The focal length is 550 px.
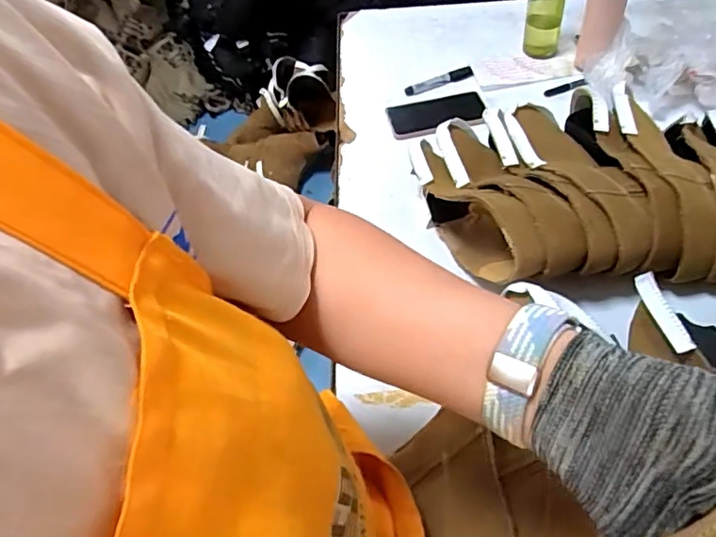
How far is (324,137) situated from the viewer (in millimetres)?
1903

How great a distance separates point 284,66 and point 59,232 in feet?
6.276

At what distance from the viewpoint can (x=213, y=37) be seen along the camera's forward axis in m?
1.994

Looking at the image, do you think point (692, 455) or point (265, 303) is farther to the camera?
point (265, 303)

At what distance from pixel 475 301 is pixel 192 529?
0.162 meters

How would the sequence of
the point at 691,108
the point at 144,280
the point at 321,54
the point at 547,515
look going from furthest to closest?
the point at 321,54, the point at 691,108, the point at 547,515, the point at 144,280

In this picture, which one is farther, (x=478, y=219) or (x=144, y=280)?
(x=478, y=219)

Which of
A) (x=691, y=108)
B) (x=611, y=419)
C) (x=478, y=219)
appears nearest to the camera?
(x=611, y=419)

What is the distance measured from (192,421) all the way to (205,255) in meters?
0.078

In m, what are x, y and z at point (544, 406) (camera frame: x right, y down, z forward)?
(0.087, 0.063, 0.253)

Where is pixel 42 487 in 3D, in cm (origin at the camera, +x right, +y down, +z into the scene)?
(-8.3, 5.7, 16.5)

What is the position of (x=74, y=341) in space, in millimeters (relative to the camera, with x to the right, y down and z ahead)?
(-80, 20, 173)

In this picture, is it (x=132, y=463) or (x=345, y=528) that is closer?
(x=132, y=463)

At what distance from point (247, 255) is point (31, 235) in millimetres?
106

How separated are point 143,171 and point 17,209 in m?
0.050

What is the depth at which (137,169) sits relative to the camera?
0.216 meters

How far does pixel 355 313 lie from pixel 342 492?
94mm

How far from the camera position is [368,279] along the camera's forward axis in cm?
31.5

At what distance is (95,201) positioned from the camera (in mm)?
198

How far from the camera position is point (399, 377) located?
0.312 meters

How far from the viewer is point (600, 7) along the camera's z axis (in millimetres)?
918

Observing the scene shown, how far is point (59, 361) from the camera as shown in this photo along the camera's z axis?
0.171m

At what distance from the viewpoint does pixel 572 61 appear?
0.973 m
